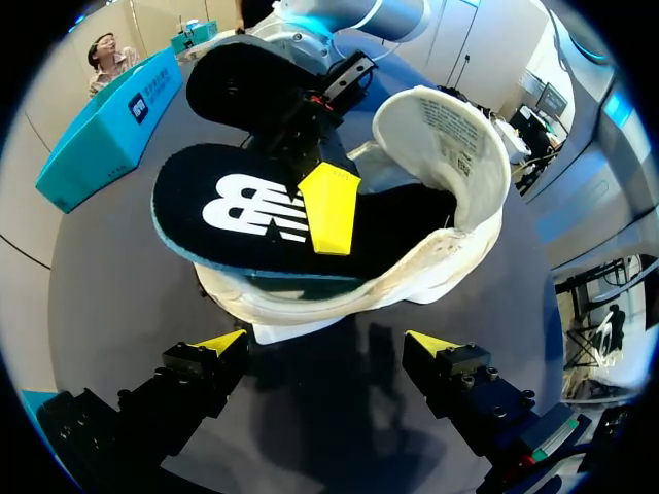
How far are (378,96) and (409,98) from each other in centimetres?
33.6

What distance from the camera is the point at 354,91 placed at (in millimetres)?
110

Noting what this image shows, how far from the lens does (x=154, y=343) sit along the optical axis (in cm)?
16.0

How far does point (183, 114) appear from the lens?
29.4 cm

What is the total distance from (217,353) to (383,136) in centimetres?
12.8

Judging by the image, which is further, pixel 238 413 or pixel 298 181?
pixel 238 413

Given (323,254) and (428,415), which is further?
(428,415)

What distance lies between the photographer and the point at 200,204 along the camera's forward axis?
65mm

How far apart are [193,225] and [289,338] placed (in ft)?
0.462

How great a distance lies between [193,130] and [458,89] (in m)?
2.501

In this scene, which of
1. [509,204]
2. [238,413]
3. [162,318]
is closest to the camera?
[238,413]

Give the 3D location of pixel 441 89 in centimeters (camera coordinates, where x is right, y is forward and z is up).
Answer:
(110.6, 145.7, 158.8)

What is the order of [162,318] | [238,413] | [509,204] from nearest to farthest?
[238,413], [162,318], [509,204]

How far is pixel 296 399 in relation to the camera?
156 millimetres

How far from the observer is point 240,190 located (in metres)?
0.079

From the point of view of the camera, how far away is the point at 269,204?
0.087 m

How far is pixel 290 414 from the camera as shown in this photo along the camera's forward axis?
150mm

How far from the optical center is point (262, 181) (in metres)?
0.089

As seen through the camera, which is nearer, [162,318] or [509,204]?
[162,318]

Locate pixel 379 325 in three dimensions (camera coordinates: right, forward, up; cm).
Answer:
(4.6, 18.3, -6.6)

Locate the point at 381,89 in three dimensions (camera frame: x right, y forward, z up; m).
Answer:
(0.106, 0.331, 0.321)

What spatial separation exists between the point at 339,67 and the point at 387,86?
1.152 ft

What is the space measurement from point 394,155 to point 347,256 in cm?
6.5
